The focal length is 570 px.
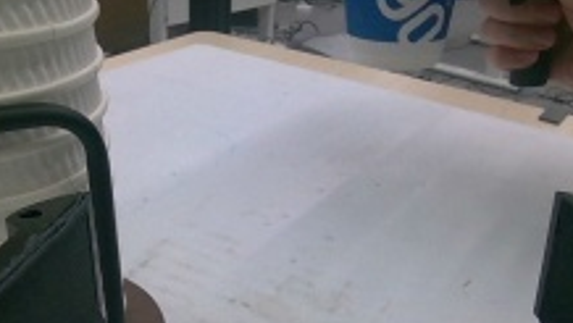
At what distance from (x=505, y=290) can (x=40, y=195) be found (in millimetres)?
241

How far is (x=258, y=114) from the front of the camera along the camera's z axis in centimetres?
49.7

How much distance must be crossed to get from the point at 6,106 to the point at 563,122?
0.519 meters

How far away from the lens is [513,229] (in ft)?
1.175

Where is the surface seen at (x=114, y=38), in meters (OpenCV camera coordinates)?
(-0.786, -0.559, 2.640)

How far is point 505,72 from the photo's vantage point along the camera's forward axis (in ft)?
1.267

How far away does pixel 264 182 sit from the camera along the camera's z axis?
0.388 metres

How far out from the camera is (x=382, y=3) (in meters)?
0.330

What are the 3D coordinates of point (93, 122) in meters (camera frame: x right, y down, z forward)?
(-0.058, -0.012, 0.173)

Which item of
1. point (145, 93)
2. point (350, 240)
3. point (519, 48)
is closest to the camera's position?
point (350, 240)

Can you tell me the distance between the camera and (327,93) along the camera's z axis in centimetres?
56.1

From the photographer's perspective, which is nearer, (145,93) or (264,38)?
(145,93)

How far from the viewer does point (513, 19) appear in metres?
0.358

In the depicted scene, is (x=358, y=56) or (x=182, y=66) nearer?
(x=358, y=56)

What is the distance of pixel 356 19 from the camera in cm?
34.7

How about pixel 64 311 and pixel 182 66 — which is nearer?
pixel 64 311

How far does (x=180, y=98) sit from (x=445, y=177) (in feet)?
0.800

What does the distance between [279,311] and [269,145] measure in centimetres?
19.1

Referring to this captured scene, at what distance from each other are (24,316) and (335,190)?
319 millimetres

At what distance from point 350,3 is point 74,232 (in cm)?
28.4

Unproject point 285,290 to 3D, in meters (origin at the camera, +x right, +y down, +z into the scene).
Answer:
(-0.001, 0.066, 0.286)

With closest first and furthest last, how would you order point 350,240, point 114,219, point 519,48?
point 114,219, point 350,240, point 519,48

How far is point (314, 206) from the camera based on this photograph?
1.194 feet
